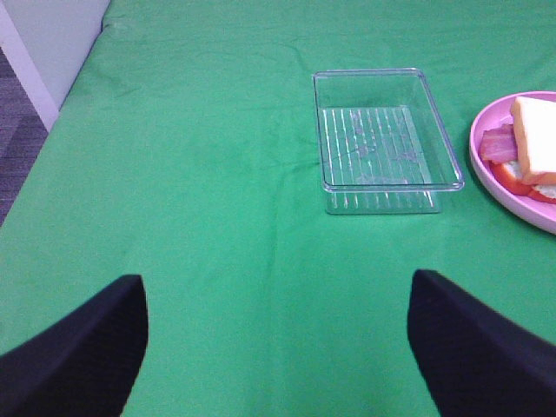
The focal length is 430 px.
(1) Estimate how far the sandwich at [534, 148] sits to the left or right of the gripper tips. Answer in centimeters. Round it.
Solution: right: 26cm
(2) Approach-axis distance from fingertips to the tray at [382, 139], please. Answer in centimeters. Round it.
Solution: 40cm
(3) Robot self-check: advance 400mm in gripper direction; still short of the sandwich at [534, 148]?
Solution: no
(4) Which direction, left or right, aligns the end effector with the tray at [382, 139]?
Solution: right
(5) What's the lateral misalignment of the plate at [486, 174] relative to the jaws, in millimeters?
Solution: right: 218mm
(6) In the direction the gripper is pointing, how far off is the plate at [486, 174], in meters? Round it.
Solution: 0.31m
